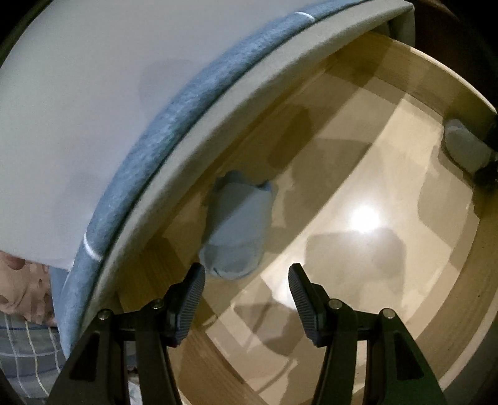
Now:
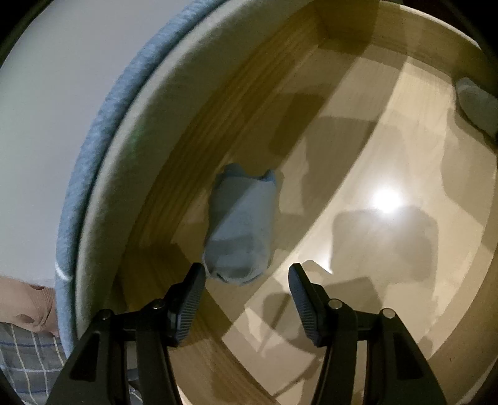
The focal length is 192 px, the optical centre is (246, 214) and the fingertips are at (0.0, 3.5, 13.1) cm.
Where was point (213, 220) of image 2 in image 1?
[213, 220]
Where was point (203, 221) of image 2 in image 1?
[196, 221]
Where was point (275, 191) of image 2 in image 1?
[271, 200]
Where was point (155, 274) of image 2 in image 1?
[147, 267]
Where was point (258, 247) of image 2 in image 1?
[253, 247]
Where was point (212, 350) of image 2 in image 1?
[195, 341]
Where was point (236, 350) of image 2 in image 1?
[220, 343]
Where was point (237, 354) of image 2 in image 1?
[221, 347]
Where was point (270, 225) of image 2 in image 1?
[265, 229]
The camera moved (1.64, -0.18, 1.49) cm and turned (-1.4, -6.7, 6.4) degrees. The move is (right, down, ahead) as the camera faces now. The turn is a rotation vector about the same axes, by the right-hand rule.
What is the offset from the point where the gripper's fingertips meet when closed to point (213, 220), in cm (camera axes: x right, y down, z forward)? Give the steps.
Same point in image 1: (213, 220)
Lens distortion: small
Without the rotation = (213, 220) rotated by (1.4, 6.7, -6.4) degrees = (236, 218)
Parallax in x = 236 - 213 = 23 px
Pixels from centre = 236 - 246 = -10 px
Depth = (focal length × move right - pixels from centre × move ahead) / parallax = (192 × 1.64 - (-10) × 1.49) / 23 = (314.88 - (-14.9)) / 23 = 329.78 / 23 = 14.3 cm
Right of the camera = (x - centre x) × depth / focal length = (213 - 246) × 14.3 / 192 = -2.5 cm
Down from the camera = (y - centre y) × depth / focal length = (220 - 214) × 14.3 / 192 = 0.4 cm
Offset = (right, down, depth) - fingertips = (-2.5, 0.4, 14.3) - (0.0, 3.5, 13.1) = (-2.5, -3.1, 1.2) cm
Between the fingers? no
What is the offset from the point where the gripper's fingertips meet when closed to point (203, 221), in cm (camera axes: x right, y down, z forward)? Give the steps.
Same point in image 1: (196, 221)
Lens distortion: small
Without the rotation = (196, 221) rotated by (1.4, 6.7, -6.4) degrees = (220, 220)
Parallax in x = 220 - 203 = 17 px
Pixels from centre = 220 - 246 = -26 px
Depth = (focal length × move right - pixels from centre × move ahead) / parallax = (192 × 1.64 - (-26) × 1.49) / 17 = (314.88 - (-38.74)) / 17 = 353.62 / 17 = 20.8 cm
Right of the camera = (x - centre x) × depth / focal length = (203 - 246) × 20.8 / 192 = -4.7 cm
Down from the camera = (y - centre y) × depth / focal length = (221 - 214) × 20.8 / 192 = 0.8 cm
Offset = (right, down, depth) - fingertips = (-4.7, 0.8, 20.8) - (0.0, 3.5, 13.1) = (-4.7, -2.7, 7.7) cm
Between the fingers? no
